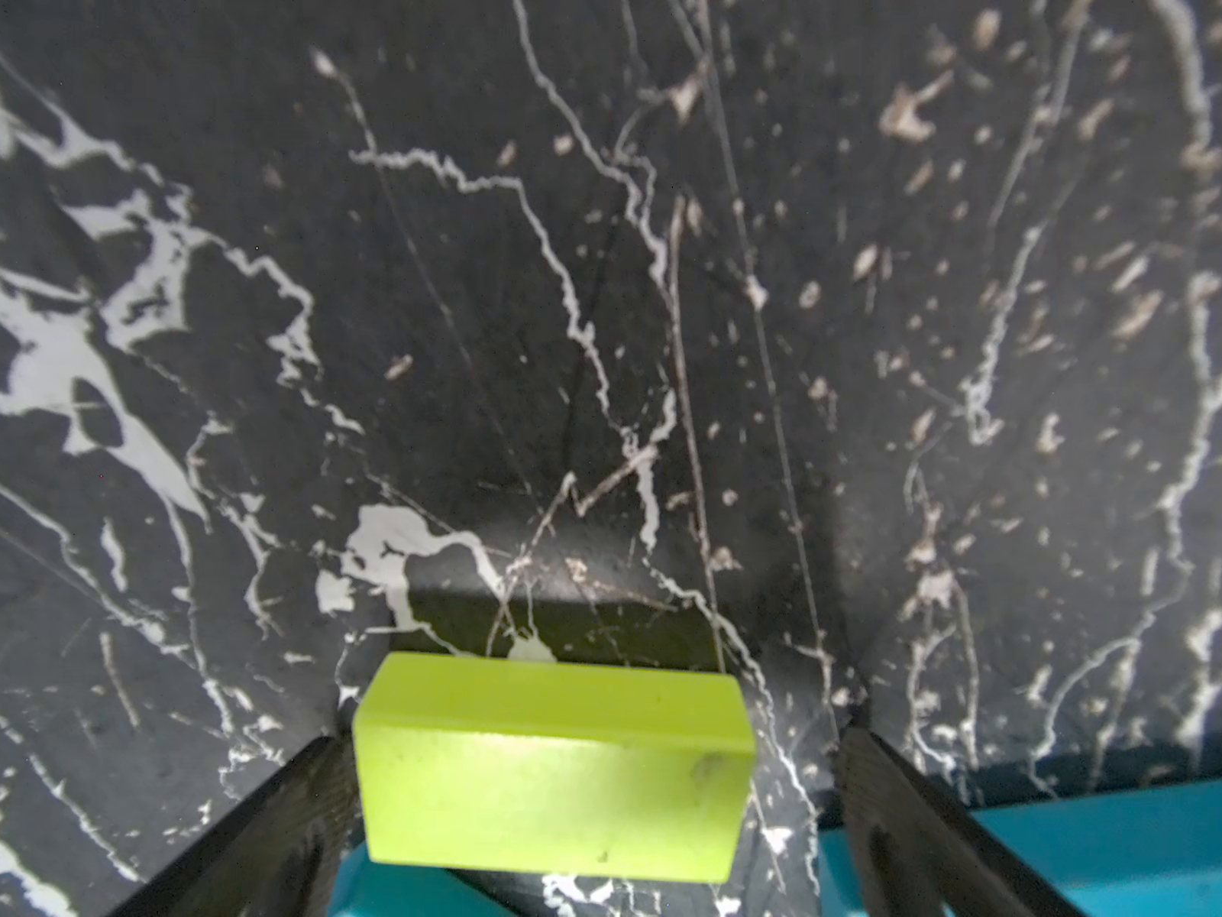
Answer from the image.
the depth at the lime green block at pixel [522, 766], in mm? 78 mm
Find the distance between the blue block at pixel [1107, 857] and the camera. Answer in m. 0.09 m
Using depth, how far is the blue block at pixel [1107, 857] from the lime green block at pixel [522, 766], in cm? 10 cm
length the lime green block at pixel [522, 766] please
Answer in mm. 60 mm
